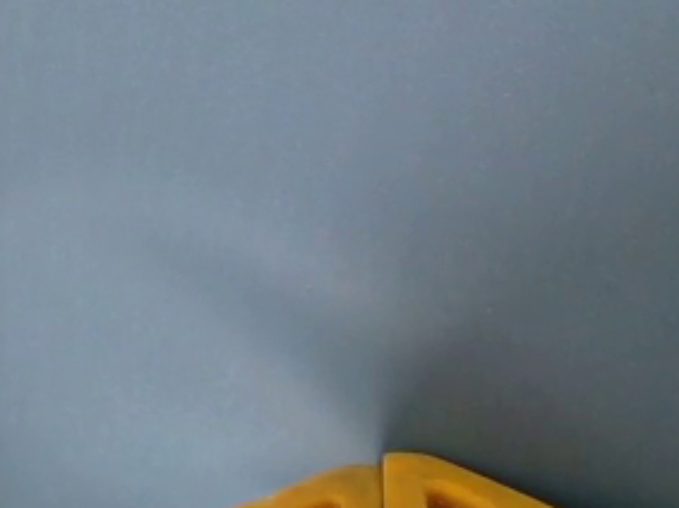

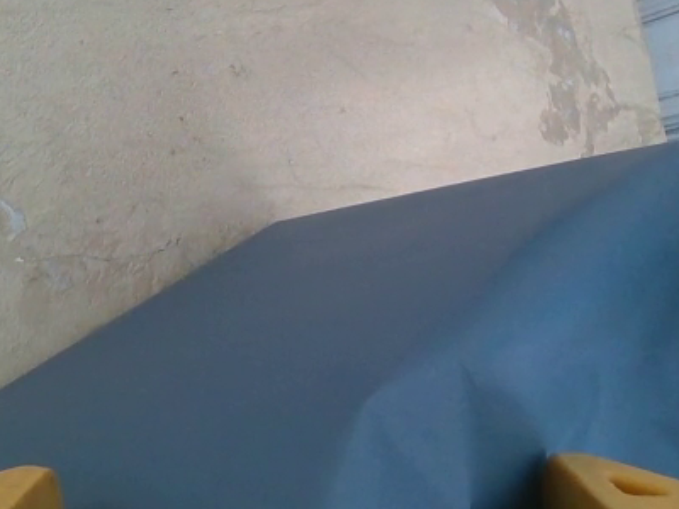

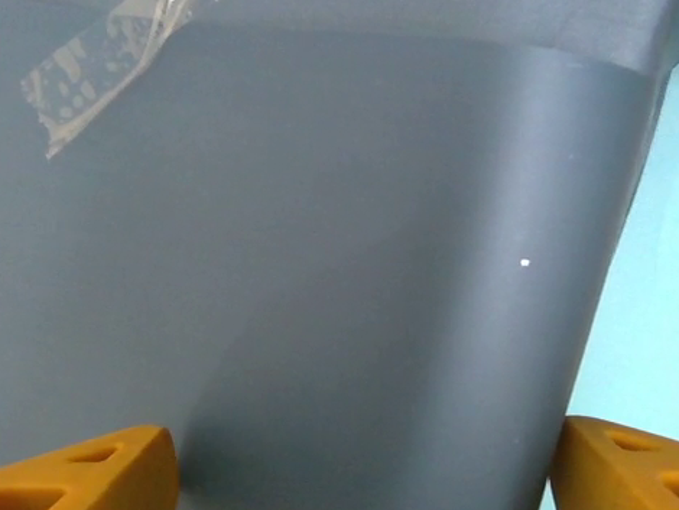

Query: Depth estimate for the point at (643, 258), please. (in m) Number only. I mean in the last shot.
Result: 0.137
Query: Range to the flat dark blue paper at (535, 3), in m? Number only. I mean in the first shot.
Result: 0.075
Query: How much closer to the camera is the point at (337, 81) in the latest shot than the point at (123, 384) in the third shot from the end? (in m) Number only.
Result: 0.028
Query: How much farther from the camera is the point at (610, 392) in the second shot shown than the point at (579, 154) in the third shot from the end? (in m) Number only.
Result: 0.036
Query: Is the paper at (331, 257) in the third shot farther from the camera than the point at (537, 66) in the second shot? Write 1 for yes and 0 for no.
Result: 0
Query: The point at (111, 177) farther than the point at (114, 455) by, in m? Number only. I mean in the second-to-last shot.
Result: 0.109
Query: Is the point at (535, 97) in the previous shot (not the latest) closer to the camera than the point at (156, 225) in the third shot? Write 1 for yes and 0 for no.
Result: 0
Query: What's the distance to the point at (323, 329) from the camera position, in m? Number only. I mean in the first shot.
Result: 0.094
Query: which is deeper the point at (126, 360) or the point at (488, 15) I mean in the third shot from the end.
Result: point at (126, 360)
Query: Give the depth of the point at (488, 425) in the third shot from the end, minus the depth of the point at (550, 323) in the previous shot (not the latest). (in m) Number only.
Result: -0.020
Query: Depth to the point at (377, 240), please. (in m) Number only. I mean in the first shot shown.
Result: 0.088
